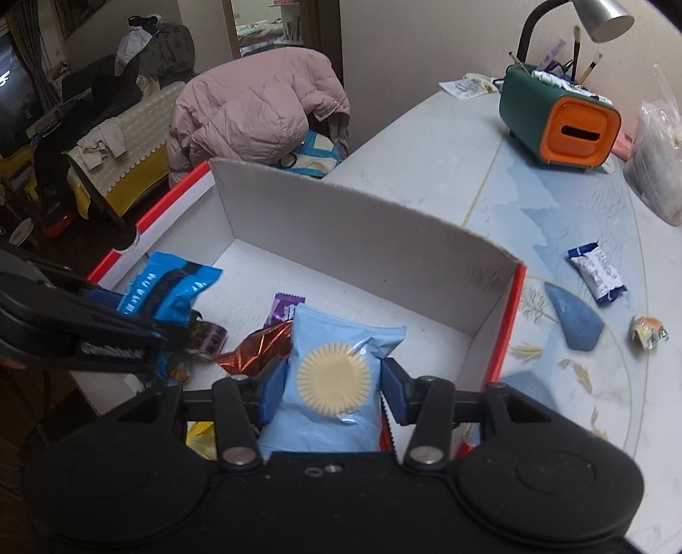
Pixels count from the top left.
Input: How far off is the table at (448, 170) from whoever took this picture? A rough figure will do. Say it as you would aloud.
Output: forty-one centimetres
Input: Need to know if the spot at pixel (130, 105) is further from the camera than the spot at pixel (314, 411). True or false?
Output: true
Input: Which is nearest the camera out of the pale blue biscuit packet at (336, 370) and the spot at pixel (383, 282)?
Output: the pale blue biscuit packet at (336, 370)
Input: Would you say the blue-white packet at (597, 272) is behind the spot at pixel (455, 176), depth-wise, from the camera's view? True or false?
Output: false
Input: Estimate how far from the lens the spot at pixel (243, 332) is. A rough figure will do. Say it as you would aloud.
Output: twenty-eight centimetres
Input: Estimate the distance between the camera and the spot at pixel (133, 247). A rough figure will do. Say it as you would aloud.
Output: twenty-two centimetres
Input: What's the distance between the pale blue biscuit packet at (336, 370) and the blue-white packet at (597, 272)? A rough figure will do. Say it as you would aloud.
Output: thirty-four centimetres
